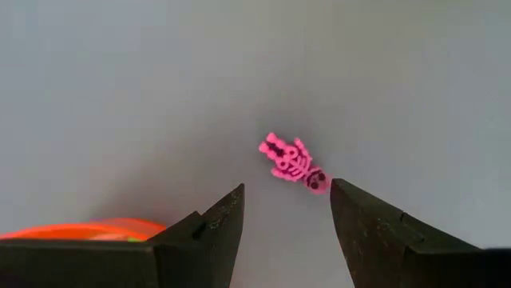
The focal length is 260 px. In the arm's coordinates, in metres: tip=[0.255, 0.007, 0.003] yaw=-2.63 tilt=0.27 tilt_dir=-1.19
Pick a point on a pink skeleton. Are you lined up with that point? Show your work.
Pink skeleton: pixel (295, 168)
Spot straight below the gripper: (277, 183)
Offset right in the picture ~ 0.006 m
Offset up in the picture ~ 0.009 m
Picture right, in the arm's axes = (cos(yaw), sin(yaw)) = (cos(-2.63), sin(-2.63)) = (-0.872, -0.490)
Picture up, in the arm's axes = (-sin(yaw), cos(yaw)) = (0.490, -0.872)
Move = offset right * picture right + offset up * picture up = 0.006 * (-0.872, -0.490) + 0.009 * (0.490, -0.872) = (-0.001, -0.011) m
Target = tip + move = (0.255, 0.007) + (-0.001, -0.011) = (0.254, -0.004) m
Length of the move = sqrt((-0.001)**2 + (-0.011)**2) = 0.011 m
Lined up (within 0.02 m)? 0.011 < 0.02, so yes
